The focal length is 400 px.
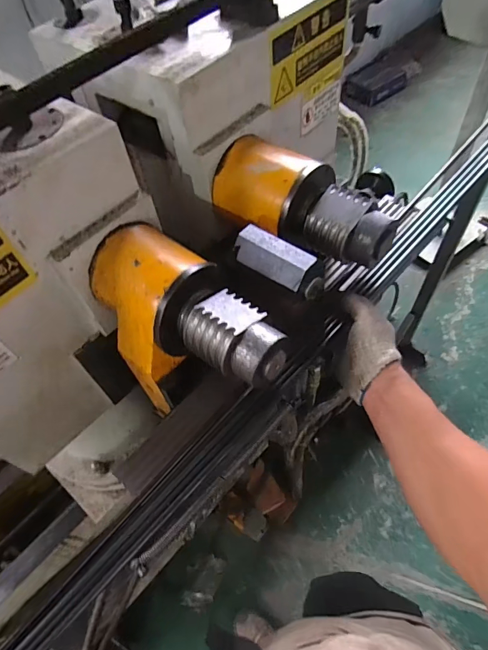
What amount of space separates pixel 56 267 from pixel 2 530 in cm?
83.4

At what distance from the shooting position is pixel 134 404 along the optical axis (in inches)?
33.09

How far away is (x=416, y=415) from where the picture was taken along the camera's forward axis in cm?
43.7

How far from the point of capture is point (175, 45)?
604mm

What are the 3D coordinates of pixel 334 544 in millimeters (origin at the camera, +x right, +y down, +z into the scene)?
(322, 788, 1309)

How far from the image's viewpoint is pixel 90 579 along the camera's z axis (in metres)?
0.388

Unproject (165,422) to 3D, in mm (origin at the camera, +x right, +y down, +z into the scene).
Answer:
(-107, 136, 524)

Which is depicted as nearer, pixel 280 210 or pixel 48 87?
pixel 48 87

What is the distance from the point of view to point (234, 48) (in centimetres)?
58.6

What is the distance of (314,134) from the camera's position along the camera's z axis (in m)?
0.799

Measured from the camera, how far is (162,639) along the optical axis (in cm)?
116.5

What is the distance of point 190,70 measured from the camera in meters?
0.546

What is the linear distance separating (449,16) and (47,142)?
159.5 centimetres

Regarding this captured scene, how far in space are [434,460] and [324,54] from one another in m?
0.669

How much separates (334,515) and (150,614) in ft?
2.367

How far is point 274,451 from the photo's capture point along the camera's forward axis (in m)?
1.389

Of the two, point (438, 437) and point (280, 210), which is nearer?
point (438, 437)

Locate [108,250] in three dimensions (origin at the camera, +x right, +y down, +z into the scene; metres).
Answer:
(-0.169, -0.088, 0.508)

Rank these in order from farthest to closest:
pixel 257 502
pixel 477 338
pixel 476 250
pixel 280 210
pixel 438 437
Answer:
1. pixel 476 250
2. pixel 477 338
3. pixel 257 502
4. pixel 280 210
5. pixel 438 437

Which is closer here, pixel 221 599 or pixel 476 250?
pixel 221 599

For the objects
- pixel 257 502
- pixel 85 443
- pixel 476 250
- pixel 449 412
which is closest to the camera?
pixel 85 443

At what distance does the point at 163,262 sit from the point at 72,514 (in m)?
0.733

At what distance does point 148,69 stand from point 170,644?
4.928ft
